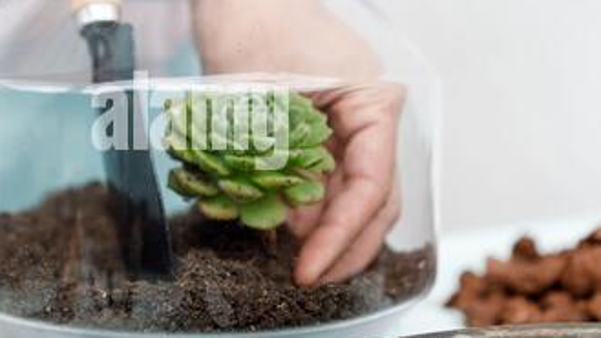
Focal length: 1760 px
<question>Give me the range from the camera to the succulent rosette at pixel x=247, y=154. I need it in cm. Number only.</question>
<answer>75.3</answer>
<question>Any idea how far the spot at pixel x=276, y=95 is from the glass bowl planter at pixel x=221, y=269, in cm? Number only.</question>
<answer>7.8</answer>
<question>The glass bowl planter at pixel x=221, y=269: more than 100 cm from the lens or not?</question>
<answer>Nope</answer>
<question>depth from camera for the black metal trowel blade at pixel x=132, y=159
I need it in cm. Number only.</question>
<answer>76.6</answer>
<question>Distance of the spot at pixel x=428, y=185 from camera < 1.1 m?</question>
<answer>Yep</answer>
